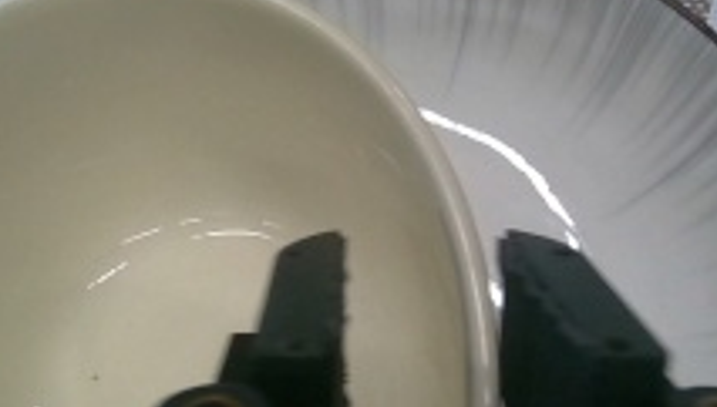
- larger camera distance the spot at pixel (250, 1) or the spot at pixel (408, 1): The spot at pixel (408, 1)
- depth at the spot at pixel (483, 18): 15.5 cm
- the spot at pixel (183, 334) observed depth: 15.2 cm
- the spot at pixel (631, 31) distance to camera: 13.6 cm
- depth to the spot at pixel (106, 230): 14.9 cm
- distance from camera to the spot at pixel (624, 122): 14.2 cm
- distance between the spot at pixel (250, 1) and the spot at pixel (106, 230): 6.8 cm
